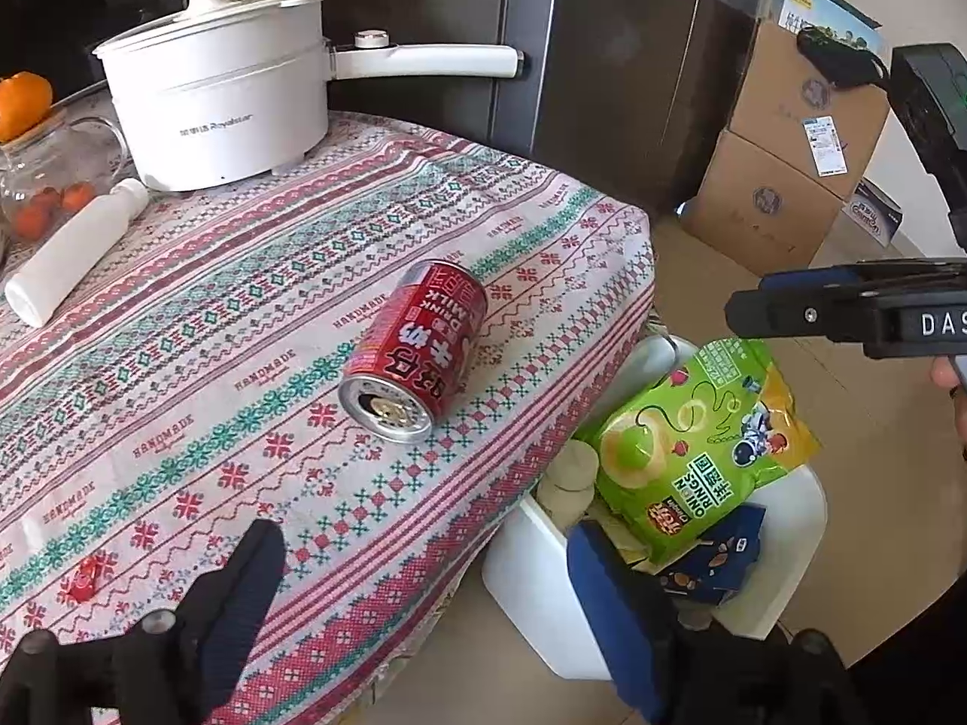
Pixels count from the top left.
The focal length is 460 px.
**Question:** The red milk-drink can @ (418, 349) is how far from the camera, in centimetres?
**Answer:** Roughly 20.1 cm

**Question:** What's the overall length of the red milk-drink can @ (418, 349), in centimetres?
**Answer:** Roughly 9.6 cm

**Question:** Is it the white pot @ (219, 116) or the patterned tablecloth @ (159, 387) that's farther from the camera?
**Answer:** The white pot

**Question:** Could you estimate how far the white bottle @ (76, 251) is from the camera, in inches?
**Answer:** Roughly 11.3 in

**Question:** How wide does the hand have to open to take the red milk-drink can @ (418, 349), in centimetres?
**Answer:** Roughly 4.9 cm

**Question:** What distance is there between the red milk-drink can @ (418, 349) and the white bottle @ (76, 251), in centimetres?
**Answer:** Roughly 31.7 cm

